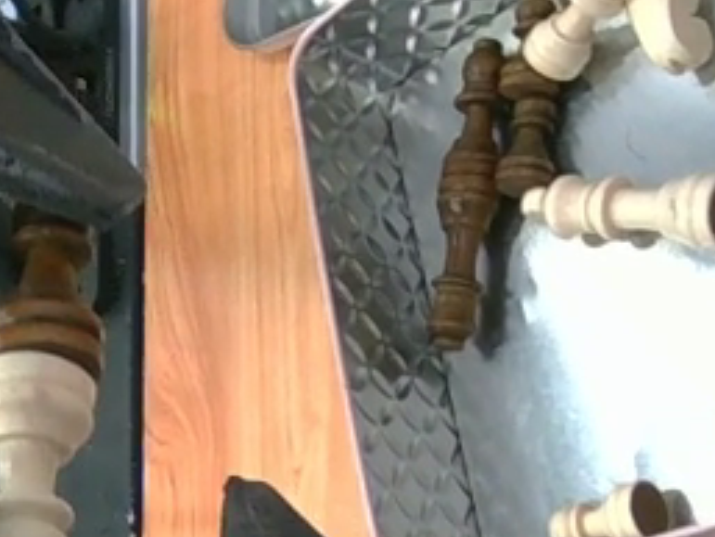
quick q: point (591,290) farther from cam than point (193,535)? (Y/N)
N
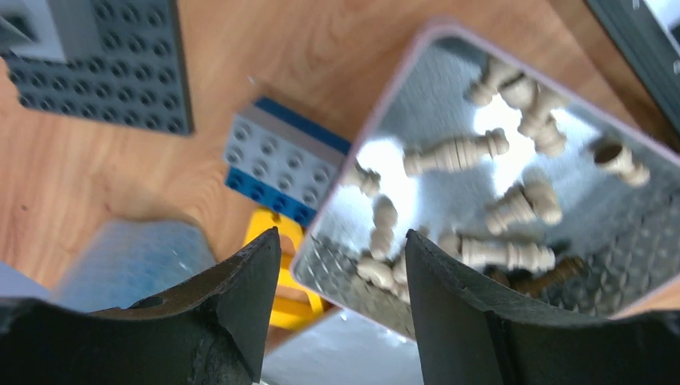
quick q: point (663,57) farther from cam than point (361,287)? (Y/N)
N
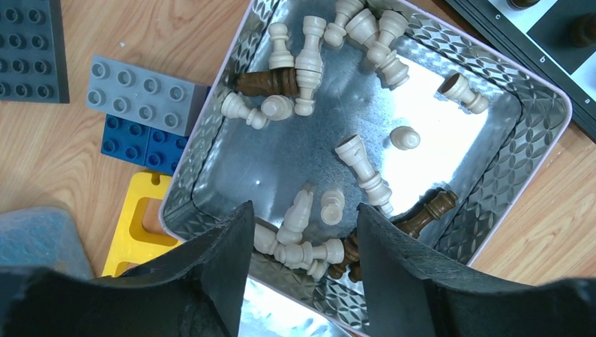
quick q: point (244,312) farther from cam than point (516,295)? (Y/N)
Y
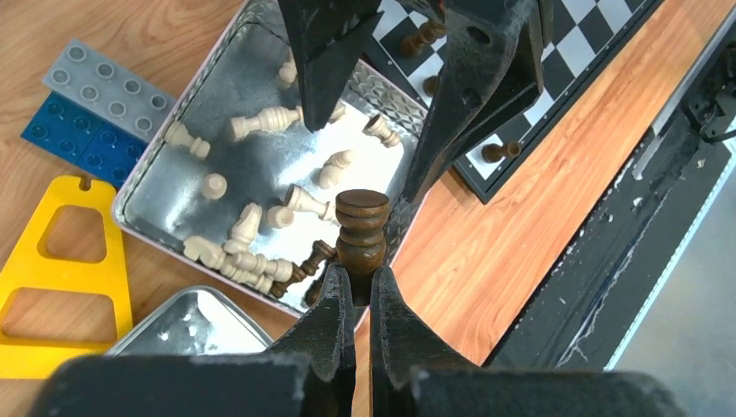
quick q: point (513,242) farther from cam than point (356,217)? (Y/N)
Y
